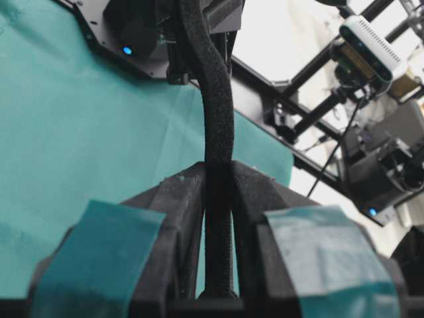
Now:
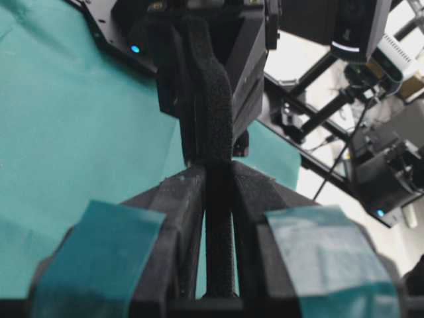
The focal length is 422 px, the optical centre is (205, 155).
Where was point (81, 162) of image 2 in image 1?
[74, 163]
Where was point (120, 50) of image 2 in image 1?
[113, 52]
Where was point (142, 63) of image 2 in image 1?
[135, 64]
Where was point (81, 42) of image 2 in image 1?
[73, 44]
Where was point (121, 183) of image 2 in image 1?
[114, 184]
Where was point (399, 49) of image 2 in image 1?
[388, 49]
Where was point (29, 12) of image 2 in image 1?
[20, 14]
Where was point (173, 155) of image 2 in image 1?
[166, 155]
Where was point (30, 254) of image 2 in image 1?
[22, 254]
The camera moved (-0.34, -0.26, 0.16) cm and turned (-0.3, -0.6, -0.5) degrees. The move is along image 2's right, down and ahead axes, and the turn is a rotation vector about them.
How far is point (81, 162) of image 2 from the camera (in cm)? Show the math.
Same point in image 1: (74, 163)
Lens distortion: small
Without the rotation = (74, 163) rotated by (0.3, 0.6, 0.5) degrees = (79, 160)
Shift in x = 79 - 81 = -2 px, too small to triangulate
Estimated depth: about 43.3 cm
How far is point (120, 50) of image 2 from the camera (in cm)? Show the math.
Same point in image 1: (113, 52)
Lens distortion: small
Without the rotation = (113, 52) rotated by (0.3, 0.6, 0.5) degrees = (118, 49)
Shift in x = 118 - 120 = -2 px, too small to triangulate
Estimated depth: about 57.0 cm
